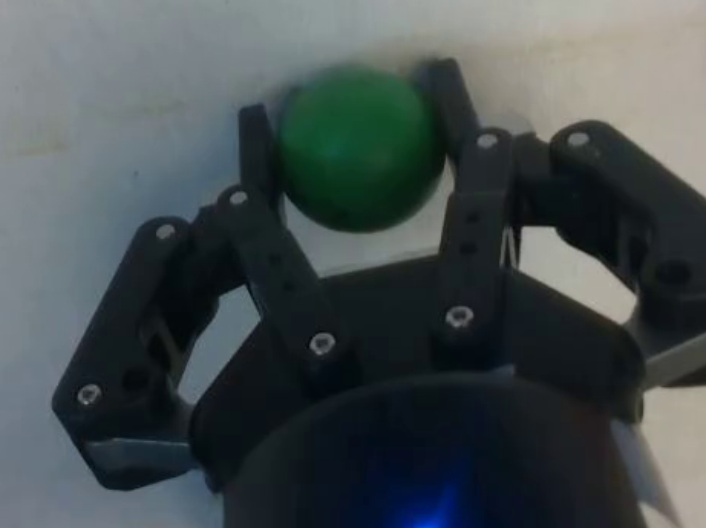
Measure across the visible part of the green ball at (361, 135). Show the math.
Physical size ≈ 4.2 cm
Endpoints: (361, 68), (361, 230)
Size in pixels = 230 − 68 = 162 px
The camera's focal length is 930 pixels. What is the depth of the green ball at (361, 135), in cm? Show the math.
Distance from the camera = focal length × physical size / size in pixels = 930 × 4.2 / 162 = 24.1 cm
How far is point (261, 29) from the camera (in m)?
0.25
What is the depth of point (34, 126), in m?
0.27
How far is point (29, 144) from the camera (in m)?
0.27
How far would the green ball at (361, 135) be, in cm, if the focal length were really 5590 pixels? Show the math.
Distance from the camera = focal length × physical size / size in pixels = 5590 × 4.2 / 162 = 144.9 cm
